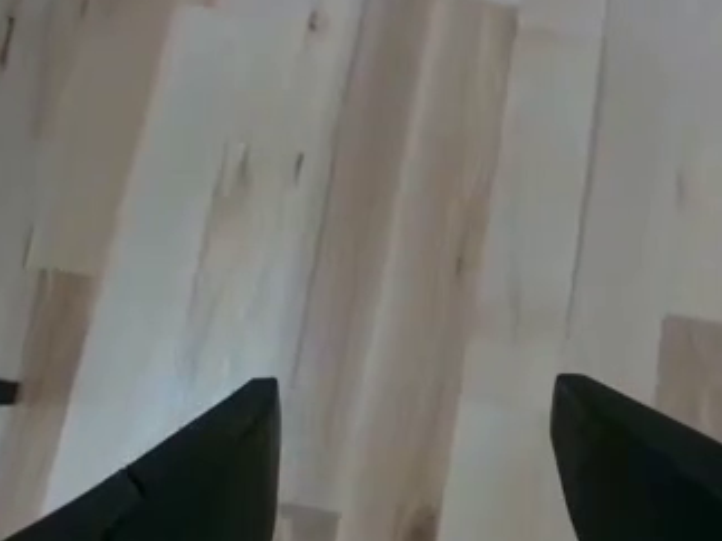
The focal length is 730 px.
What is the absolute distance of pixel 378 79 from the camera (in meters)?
0.365

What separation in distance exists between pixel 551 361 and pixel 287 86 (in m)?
0.185

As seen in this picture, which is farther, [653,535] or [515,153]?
[515,153]

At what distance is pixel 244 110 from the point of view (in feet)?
1.185

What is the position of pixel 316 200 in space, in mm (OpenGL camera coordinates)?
(-22, 34, -351)

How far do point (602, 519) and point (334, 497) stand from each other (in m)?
0.246

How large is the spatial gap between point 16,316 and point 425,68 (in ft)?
0.763

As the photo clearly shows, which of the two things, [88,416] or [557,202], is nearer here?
[88,416]

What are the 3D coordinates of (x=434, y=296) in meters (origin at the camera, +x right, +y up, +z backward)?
(0.034, -0.012, -0.341)

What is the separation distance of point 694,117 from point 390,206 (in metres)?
0.158

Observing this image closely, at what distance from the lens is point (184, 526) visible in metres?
0.063

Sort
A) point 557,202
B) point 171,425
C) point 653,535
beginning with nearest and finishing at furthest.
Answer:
point 653,535 < point 171,425 < point 557,202

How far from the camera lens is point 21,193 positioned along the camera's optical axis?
352mm

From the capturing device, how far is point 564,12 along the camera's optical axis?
373 mm

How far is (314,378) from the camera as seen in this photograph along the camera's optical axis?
332 mm

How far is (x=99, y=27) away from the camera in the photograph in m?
0.371

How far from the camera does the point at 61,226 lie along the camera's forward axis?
348 mm

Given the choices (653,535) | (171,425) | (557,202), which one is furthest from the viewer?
(557,202)

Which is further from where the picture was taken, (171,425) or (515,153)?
(515,153)

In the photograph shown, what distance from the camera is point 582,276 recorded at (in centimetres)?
34.3

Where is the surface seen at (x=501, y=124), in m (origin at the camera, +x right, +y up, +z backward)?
(0.069, 0.072, -0.360)

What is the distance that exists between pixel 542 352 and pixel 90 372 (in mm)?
209

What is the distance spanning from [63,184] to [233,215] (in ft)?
0.282
